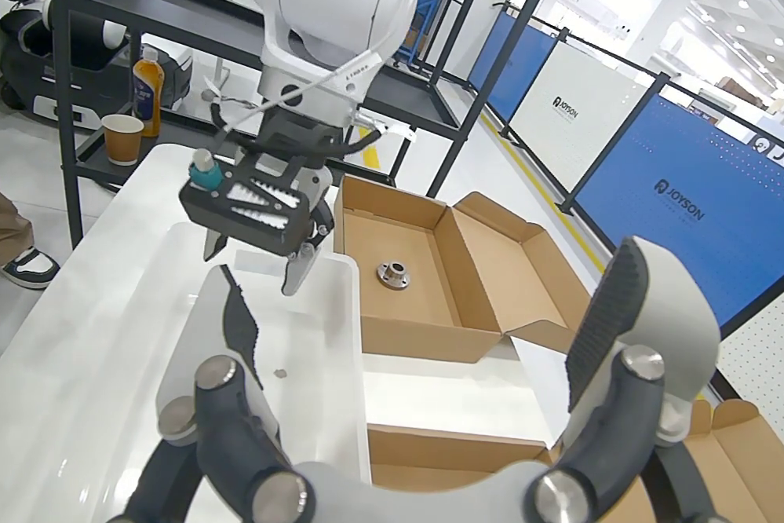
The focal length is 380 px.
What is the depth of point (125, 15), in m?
0.554
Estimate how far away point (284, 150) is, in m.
0.268
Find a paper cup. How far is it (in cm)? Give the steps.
Pixel: (122, 140)
Endpoints: (123, 115), (123, 166)
Span in the image = 166 - 115 = 51 px
True span ~ 10.1 cm
Depth = focal length * true span / span in the image = 380 * 10.1 / 51 = 75.3 cm
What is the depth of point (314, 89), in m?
0.276
